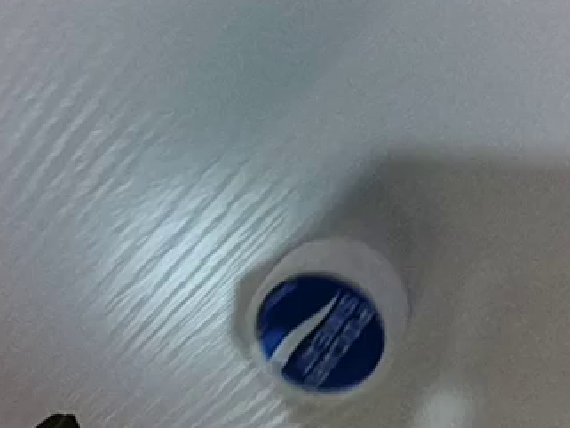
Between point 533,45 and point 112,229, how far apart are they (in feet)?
0.35

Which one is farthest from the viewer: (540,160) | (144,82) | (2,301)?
(2,301)

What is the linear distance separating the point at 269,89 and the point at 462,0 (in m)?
0.05

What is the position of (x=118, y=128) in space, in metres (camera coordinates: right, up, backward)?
(-0.041, 0.020, -0.143)

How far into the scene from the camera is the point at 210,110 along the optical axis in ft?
0.45

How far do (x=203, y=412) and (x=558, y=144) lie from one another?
107 mm

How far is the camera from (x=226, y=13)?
5.14 inches

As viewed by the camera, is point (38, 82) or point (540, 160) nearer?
point (540, 160)

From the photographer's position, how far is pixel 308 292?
0.12 meters

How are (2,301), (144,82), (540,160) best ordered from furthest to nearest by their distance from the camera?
(2,301), (144,82), (540,160)

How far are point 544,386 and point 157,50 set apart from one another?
11.9 centimetres

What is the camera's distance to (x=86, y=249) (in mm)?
152

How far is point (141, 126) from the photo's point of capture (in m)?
0.14

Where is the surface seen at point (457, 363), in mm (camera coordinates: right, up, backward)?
(38, -34, -131)

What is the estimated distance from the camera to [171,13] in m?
0.13

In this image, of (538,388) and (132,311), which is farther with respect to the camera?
(132,311)

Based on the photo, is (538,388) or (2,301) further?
(2,301)

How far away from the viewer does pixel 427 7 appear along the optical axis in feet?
0.39

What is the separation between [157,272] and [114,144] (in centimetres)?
3.3

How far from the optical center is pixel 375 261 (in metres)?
0.13

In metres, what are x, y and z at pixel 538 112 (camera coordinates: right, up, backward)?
(0.052, 0.020, -0.116)

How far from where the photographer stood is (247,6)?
129 millimetres

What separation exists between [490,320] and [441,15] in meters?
0.07
